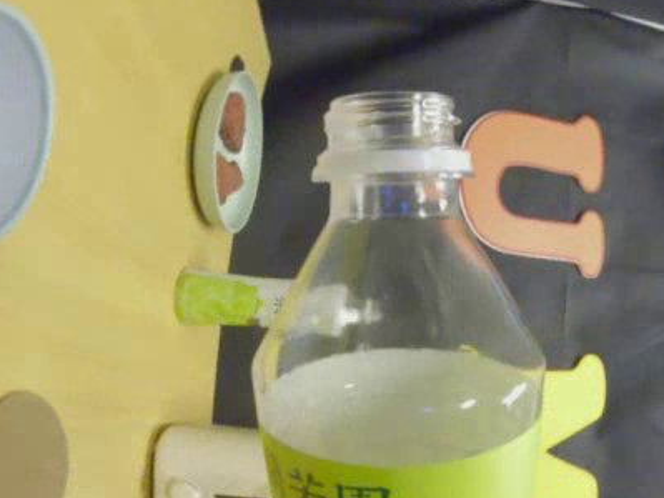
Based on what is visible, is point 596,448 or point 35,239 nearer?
point 35,239

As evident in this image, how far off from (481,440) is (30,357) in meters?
0.334

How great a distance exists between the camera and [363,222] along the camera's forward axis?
106 millimetres

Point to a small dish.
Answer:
(228,150)

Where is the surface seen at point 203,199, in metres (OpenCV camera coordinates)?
(-0.149, -0.068, 0.610)

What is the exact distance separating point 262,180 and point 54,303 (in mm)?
487

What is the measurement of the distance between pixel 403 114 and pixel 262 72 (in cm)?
80.3

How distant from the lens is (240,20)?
0.701m

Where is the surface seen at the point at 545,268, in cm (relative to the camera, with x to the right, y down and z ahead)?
(34.1, 3.3, 81.6)

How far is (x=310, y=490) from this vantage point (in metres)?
0.094

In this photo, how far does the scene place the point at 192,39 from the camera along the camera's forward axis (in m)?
0.553

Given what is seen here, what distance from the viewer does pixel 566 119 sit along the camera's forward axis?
884 mm

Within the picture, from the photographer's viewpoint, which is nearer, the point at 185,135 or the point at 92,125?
the point at 92,125

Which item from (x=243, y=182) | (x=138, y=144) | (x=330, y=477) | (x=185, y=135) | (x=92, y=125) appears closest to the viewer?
(x=330, y=477)

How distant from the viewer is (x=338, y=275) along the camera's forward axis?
104mm

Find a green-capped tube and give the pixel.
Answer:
(232, 297)

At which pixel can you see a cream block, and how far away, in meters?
(207, 480), 0.448 meters

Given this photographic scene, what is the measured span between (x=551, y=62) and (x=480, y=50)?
152 mm

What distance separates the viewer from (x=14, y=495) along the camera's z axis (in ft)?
0.915

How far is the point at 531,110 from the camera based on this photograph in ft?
2.882
